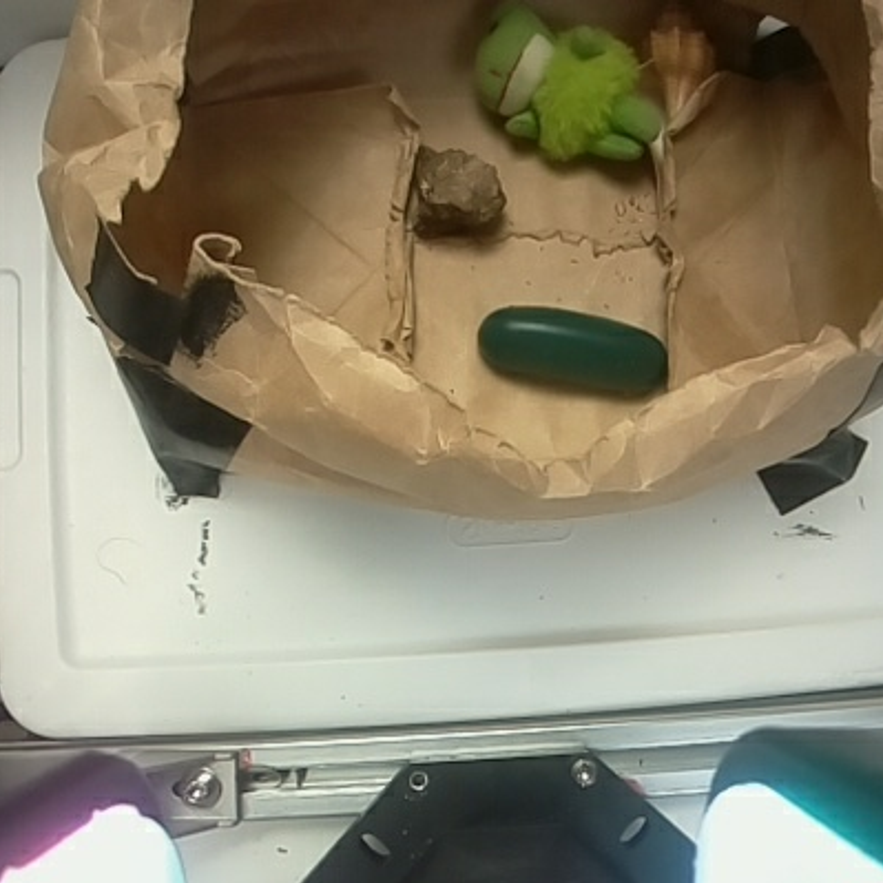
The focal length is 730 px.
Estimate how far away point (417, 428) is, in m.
0.166
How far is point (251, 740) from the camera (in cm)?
28.6
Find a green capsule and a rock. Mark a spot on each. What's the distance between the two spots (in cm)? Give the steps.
Green capsule: at (572, 350), depth ≈ 27.3 cm
Rock: at (456, 195), depth ≈ 28.1 cm
Difference across the image ≈ 7.6 cm
Depth difference = 28.1 - 27.3 = 0.8 cm
Straight-line distance = sqrt(difference across the image^2 + depth difference^2) = sqrt(7.6^2 + 0.8^2) = 7.6 cm
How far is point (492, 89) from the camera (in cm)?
27.4
